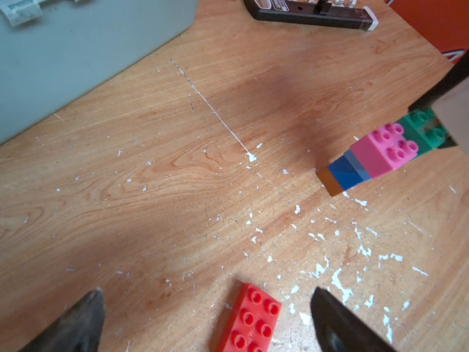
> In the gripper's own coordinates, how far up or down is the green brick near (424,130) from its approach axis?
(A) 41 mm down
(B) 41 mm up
(B)
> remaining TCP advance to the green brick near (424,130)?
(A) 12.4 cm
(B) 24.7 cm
(A)
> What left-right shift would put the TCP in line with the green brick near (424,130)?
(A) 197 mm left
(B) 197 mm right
(B)
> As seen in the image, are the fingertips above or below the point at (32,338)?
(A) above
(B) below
(A)
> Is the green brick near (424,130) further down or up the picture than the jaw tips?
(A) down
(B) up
(B)
